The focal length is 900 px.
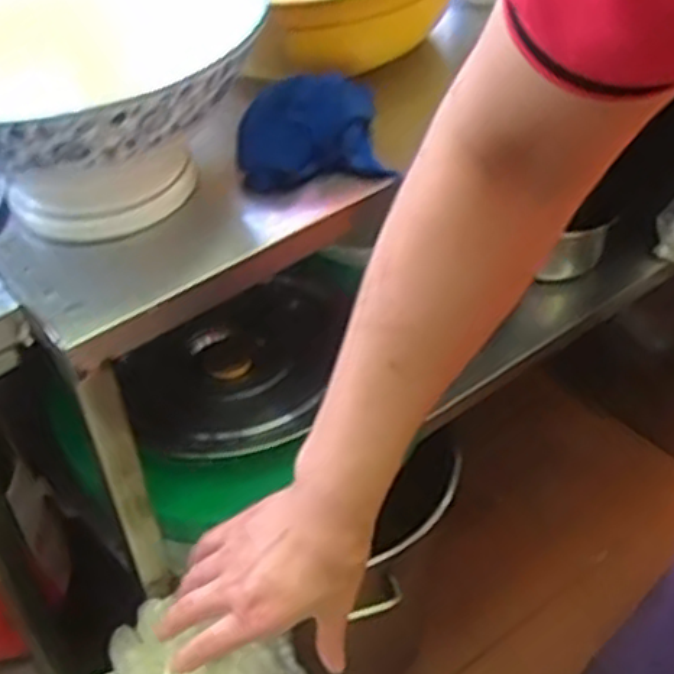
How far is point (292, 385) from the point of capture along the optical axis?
0.906 m

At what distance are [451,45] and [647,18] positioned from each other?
64.2cm

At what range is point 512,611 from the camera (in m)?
1.305

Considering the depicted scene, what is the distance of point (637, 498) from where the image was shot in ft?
4.580

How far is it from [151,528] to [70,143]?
45.2 cm

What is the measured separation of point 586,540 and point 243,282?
884 mm

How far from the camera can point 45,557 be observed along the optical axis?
0.987m

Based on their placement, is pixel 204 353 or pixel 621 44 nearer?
pixel 621 44

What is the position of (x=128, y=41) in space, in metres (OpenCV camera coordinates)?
(-0.183, -0.256, 0.782)

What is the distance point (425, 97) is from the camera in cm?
85.2

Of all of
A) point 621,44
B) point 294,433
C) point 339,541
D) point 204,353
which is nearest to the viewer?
point 621,44

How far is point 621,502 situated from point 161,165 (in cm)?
98.3

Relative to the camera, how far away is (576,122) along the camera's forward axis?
41.6 cm

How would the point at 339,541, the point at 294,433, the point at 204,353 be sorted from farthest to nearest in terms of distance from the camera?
the point at 204,353 > the point at 294,433 > the point at 339,541

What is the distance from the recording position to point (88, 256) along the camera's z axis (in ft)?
2.250

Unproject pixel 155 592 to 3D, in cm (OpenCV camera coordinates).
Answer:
(-16.7, 23.5, 80.9)

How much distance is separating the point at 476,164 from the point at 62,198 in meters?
0.361

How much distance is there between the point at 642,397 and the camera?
4.931 feet

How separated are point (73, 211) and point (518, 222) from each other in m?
0.371

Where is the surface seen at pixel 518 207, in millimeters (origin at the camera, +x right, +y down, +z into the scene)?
(85, -61, 445)

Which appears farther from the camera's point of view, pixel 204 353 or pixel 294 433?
pixel 204 353

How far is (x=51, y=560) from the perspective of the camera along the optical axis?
999mm
